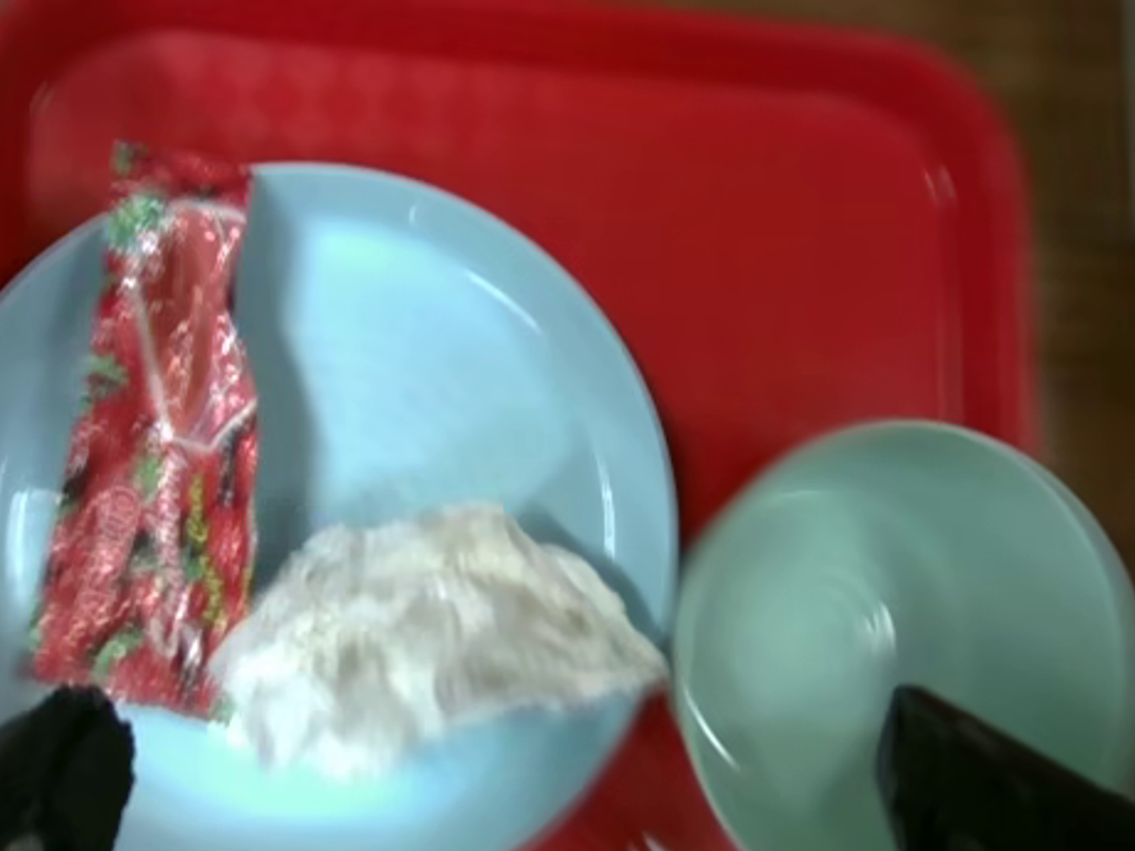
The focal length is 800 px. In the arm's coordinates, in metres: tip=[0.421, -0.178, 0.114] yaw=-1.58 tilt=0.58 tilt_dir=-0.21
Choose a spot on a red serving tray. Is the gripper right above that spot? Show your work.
Red serving tray: at (753, 168)
Where the gripper would land: (451, 645)
Offset right in the picture ≈ 0.093 m
Offset up in the picture ≈ 0.137 m
Picture right, in the arm's axes = (cos(yaw), sin(yaw)) = (cos(-1.58), sin(-1.58)) = (-0.009, -1.000)
Picture up, in the arm's axes = (-sin(yaw), cos(yaw)) = (1.000, -0.009)
Move = offset right · picture right + offset up · picture up = 0.093 · (-0.009, -1.000) + 0.137 · (1.000, -0.009) = (0.136, -0.094) m
Target = tip + move = (0.421, -0.178) + (0.136, -0.094) = (0.557, -0.272) m
Distance to move = √(0.136² + (-0.094)²) = 0.165 m
Lined up (within 0.02 m)? 0.165 ≥ 0.02, so no
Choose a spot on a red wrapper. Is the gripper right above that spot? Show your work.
Red wrapper: at (154, 531)
Where the gripper would land: (451, 645)
Offset right in the picture ≈ -0.072 m
Offset up in the picture ≈ 0.023 m
Picture right, in the arm's axes = (cos(yaw), sin(yaw)) = (cos(-1.58), sin(-1.58)) = (-0.009, -1.000)
Picture up, in the arm's axes = (-sin(yaw), cos(yaw)) = (1.000, -0.009)
Move = offset right · picture right + offset up · picture up = -0.072 · (-0.009, -1.000) + 0.023 · (1.000, -0.009) = (0.024, 0.072) m
Target = tip + move = (0.421, -0.178) + (0.024, 0.072) = (0.445, -0.106) m
Distance to move = √(0.024² + 0.072²) = 0.076 m
Lined up (within 0.02 m)? 0.076 ≥ 0.02, so no
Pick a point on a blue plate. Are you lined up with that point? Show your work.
Blue plate: at (450, 386)
Where the gripper would land: (451, 645)
Offset right in the picture ≈ 0.001 m
Offset up in the picture ≈ 0.064 m
Picture right, in the arm's axes = (cos(yaw), sin(yaw)) = (cos(-1.58), sin(-1.58)) = (-0.009, -1.000)
Picture up, in the arm's axes = (-sin(yaw), cos(yaw)) = (1.000, -0.009)
Move = offset right · picture right + offset up · picture up = 0.001 · (-0.009, -1.000) + 0.064 · (1.000, -0.009) = (0.064, -0.002) m
Target = tip + move = (0.421, -0.178) + (0.064, -0.002) = (0.485, -0.180) m
Distance to move = √(0.064² + (-0.002)²) = 0.064 m
Lined up (within 0.02 m)? 0.064 ≥ 0.02, so no
